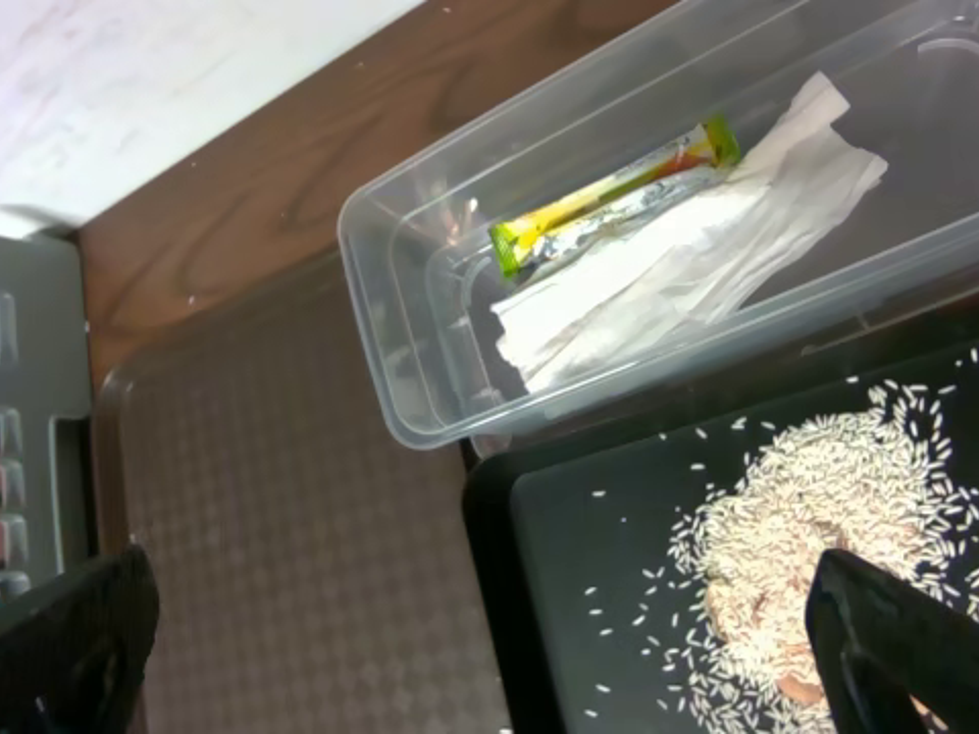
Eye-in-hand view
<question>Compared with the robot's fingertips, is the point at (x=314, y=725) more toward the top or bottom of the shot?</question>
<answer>Bottom.</answer>
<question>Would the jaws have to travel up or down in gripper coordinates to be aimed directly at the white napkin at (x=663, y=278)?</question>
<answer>Down.</answer>
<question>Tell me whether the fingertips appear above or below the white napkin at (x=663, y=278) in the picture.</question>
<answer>Below.</answer>
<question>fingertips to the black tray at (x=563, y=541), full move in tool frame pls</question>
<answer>Right by 4.7 centimetres / down by 16.1 centimetres / forward by 21.0 centimetres.</answer>
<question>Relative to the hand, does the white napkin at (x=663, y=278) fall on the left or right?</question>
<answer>Right.</answer>
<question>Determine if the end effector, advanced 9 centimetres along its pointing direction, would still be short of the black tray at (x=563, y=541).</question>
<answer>Yes.</answer>
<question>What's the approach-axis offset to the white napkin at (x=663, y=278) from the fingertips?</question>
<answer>25.7 centimetres.</answer>
